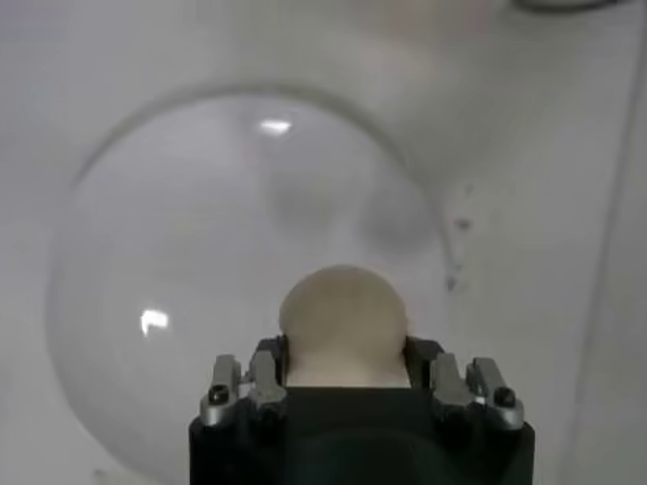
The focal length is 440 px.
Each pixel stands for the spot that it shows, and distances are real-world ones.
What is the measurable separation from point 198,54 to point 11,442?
0.984ft

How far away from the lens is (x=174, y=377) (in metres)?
0.314

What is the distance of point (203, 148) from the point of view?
310 mm

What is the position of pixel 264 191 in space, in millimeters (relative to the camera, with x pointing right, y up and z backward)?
(-43, 37, -319)

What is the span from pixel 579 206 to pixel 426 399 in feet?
0.917

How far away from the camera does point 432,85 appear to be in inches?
13.32

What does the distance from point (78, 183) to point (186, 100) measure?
9.3cm

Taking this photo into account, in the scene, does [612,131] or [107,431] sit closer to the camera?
[107,431]

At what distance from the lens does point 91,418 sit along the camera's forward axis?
12.15 inches

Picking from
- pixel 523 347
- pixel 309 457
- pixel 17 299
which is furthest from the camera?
pixel 523 347

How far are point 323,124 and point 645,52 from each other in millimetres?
283

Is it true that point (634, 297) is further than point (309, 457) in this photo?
Yes

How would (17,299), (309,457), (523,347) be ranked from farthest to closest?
1. (523,347)
2. (17,299)
3. (309,457)

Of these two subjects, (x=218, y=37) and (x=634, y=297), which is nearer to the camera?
(x=218, y=37)

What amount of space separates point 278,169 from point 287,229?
1.75 inches

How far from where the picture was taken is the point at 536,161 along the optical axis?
13.87 inches

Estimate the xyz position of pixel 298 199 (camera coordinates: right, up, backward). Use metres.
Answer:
(-0.018, 0.031, -0.322)

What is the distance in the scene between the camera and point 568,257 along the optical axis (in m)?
0.358

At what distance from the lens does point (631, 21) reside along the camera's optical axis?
361mm

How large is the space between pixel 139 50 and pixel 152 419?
262 mm

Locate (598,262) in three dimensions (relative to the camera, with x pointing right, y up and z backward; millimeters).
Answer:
(231, -17, -362)

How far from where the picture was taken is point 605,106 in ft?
1.179

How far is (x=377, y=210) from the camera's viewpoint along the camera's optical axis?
1.084 feet
